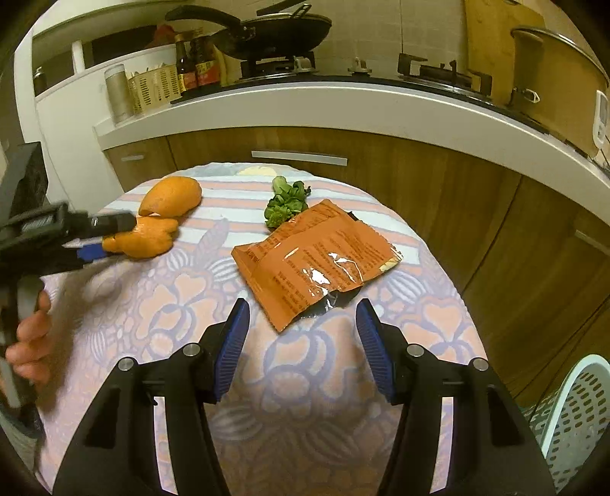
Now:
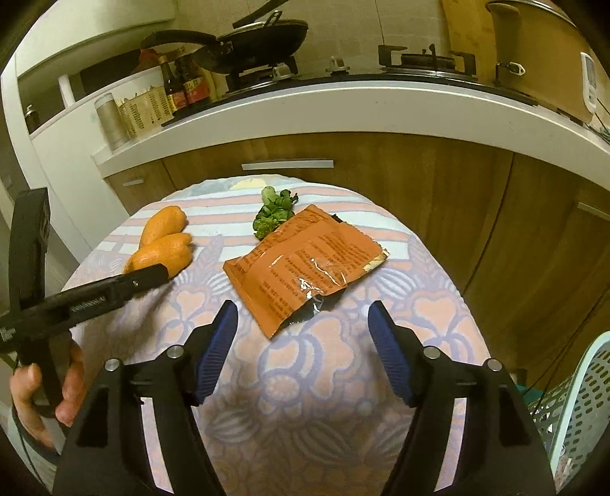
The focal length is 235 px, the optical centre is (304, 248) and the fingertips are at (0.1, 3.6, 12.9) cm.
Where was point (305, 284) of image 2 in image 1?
[323, 279]
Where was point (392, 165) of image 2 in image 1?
[403, 168]
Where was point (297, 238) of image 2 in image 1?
[314, 231]
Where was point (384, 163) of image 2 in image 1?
[395, 165]
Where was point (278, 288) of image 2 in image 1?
[295, 280]
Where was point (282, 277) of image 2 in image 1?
[299, 269]
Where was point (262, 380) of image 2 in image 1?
[268, 376]
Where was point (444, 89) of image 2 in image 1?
[463, 105]
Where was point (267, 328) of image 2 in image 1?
[277, 321]
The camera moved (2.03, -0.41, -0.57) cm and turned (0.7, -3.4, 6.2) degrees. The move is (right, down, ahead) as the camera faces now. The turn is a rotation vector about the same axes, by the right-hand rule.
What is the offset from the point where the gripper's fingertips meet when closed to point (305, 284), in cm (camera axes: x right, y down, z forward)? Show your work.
Same point in image 1: (323, 279)
Lens distortion: small
Without the rotation = (323, 279) rotated by (-0.7, 3.4, -6.2) degrees = (341, 279)
Shift in x = 341 - 305 = 36 px
Pixels from centre = 341 - 304 = 37 px
Depth = (focal length * move right - pixels from centre * move ahead) / shift = (235 * 2.03 - 37 * (-0.57)) / 36 = (477.05 - (-21.09)) / 36 = 498.14 / 36 = 13.8 cm
Right of the camera = (x - centre x) * depth / focal length = (305 - 304) * 13.8 / 235 = 0.1 cm
Down from the camera = (y - centre y) * depth / focal length = (284 - 248) * 13.8 / 235 = 2.1 cm
Offset = (right, down, depth) - fingertips = (0.1, 2.1, 13.8) - (0.1, 3.6, 12.9) = (0.0, -1.5, 0.9) cm
Between the fingers? maybe
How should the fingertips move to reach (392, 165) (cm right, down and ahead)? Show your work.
Same point in image 1: (403, 168)
Lens distortion: too large to triangulate
Estimated depth ~ 25.5 cm
Right of the camera ~ 10.4 cm
Down from the camera ~ -9.9 cm
Offset = (right, down, depth) - fingertips = (10.4, -9.9, 25.5) - (0.1, 3.6, 12.9) = (10.3, -13.5, 12.6) cm
Between the fingers? no
